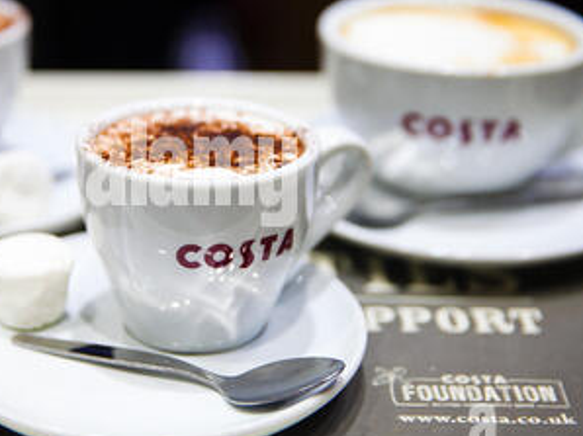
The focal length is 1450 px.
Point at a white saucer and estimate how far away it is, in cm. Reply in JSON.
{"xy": [137, 395], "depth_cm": 47.2}
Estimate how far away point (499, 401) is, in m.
0.50
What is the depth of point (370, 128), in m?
0.61
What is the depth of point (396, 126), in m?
0.60
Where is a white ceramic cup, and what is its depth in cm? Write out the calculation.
Position in the image: (214, 229)
Edge pixels: (108, 272), (366, 167)
Apparent size = sqrt((366 - 108)^2 + (272 - 167)^2) = 279 px
Physical size ≈ 9.4 cm
Depth = focal length * physical size / apparent size = 1450 * 9.4 / 279 = 48.9 cm
